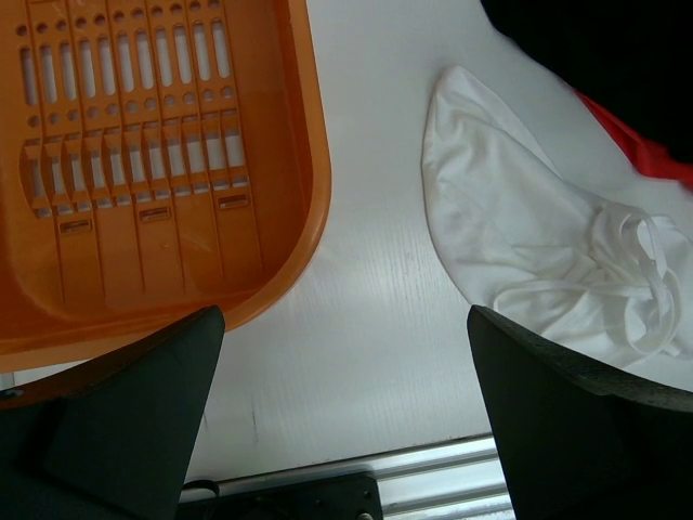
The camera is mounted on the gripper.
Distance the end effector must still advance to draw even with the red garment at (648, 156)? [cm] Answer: 22.3 cm
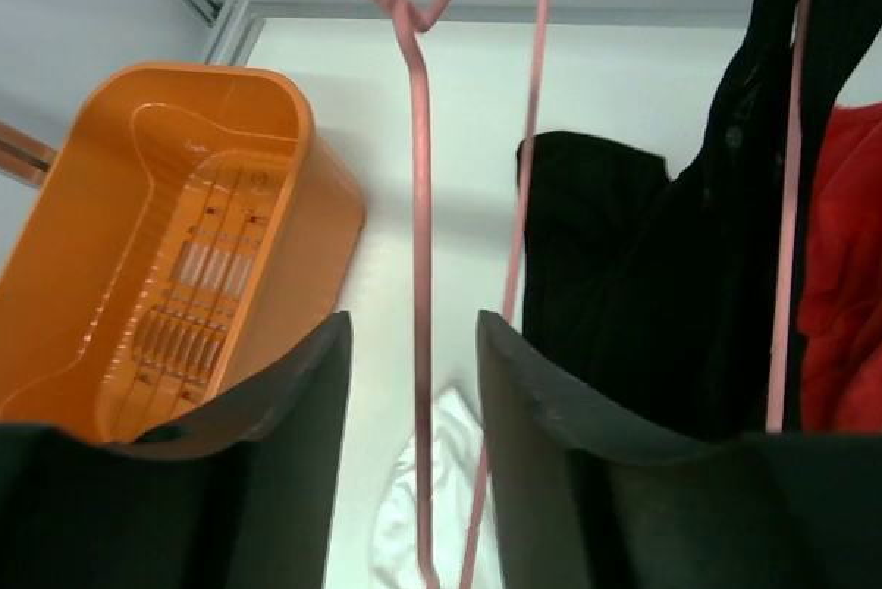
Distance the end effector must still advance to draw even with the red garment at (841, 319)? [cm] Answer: 12.9 cm
